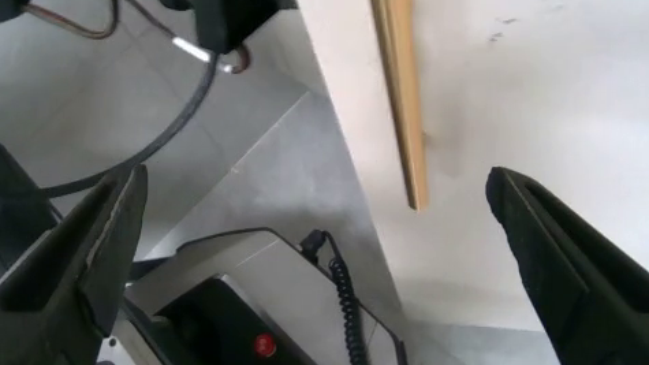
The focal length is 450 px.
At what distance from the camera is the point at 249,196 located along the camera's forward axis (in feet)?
3.03

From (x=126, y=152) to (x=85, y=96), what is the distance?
0.426ft

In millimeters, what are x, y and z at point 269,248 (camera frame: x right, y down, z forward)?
(-107, 127, 859)

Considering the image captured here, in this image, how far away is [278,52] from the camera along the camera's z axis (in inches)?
33.69

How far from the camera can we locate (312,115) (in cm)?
97.9

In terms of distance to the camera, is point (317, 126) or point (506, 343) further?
point (317, 126)

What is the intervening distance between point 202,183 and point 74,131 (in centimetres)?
29.7

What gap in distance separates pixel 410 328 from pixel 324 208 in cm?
27.0

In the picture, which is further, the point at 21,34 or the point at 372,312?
the point at 372,312

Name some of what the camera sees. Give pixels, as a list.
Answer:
- handle (399, 81)

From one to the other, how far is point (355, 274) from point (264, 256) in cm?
17.9

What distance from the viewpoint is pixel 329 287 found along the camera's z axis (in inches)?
30.98

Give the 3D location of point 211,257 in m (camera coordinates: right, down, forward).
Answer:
(-0.227, 0.149, 0.873)

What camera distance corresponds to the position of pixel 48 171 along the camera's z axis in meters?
0.69

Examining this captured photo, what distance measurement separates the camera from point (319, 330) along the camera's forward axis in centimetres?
76.5

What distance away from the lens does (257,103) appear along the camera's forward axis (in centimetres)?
92.3

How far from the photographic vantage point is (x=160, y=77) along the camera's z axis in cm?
74.4
